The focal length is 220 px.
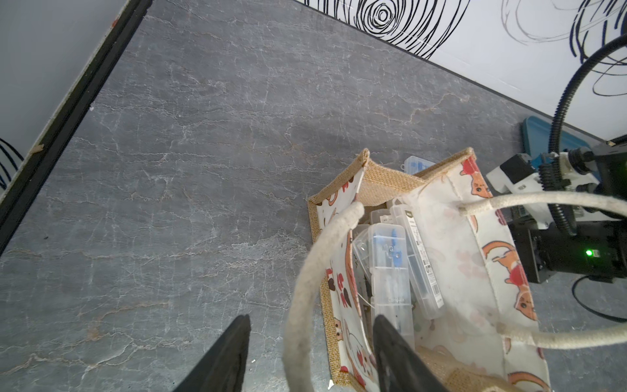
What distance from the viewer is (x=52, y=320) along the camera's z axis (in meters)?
0.215

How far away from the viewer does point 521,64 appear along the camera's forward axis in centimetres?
49.3

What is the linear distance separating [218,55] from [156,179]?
0.207m

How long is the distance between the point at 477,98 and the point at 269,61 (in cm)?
46.0

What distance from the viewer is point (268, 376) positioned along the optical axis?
250 mm

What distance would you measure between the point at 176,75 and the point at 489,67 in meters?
0.646

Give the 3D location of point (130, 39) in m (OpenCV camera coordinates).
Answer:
(-0.258, -0.212, 0.312)

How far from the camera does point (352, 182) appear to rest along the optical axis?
19.2cm

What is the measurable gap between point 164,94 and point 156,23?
118mm

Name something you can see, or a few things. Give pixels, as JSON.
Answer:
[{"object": "white rope handle", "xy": [308, 271]}]

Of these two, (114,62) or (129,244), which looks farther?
(114,62)

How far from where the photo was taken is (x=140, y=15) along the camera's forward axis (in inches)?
13.23

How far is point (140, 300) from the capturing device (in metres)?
0.237

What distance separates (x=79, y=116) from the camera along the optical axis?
0.907 ft

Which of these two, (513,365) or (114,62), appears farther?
(114,62)

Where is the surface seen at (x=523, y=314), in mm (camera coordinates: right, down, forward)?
(195, 100, 201)

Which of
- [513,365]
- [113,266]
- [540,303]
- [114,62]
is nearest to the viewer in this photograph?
[513,365]

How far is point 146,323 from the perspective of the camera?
0.234 meters
